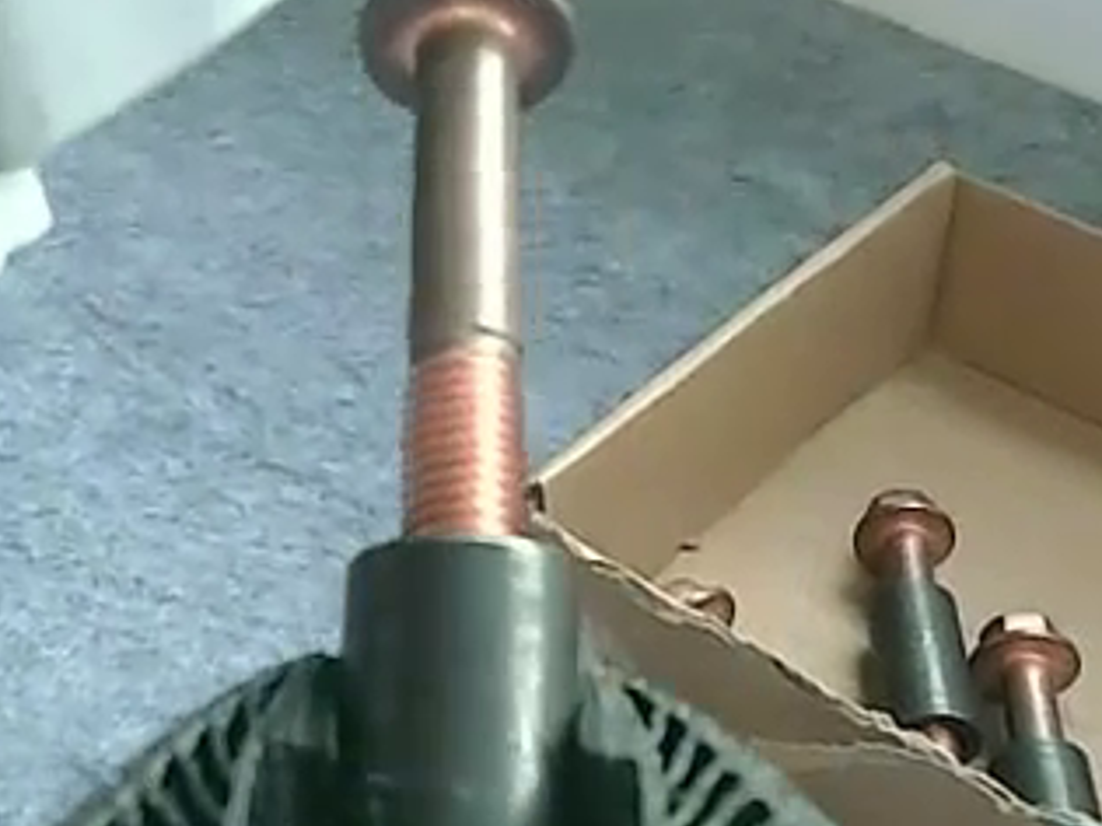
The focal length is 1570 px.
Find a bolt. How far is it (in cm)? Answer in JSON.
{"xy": [1023, 659], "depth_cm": 30.5}
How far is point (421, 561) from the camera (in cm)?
11.7
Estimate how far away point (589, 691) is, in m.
0.121
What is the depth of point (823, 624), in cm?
32.7
